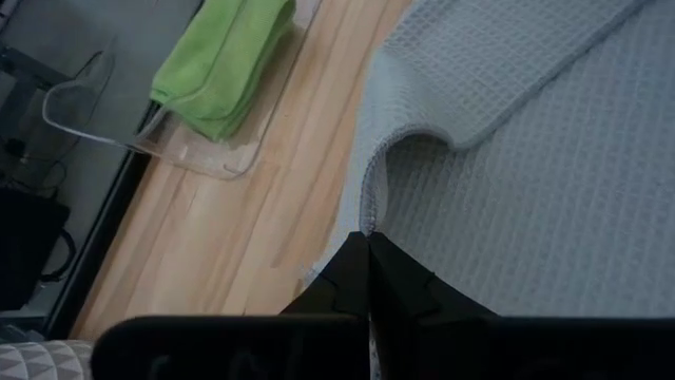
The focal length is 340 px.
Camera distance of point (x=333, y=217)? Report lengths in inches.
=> 10.4 in.
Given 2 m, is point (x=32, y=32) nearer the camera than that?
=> No.
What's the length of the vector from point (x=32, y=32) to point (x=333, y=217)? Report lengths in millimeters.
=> 4312 mm.
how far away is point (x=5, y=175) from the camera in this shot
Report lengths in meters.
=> 2.290 m.
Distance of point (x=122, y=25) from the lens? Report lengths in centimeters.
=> 247.2 cm.
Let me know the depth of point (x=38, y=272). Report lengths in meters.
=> 1.862 m.
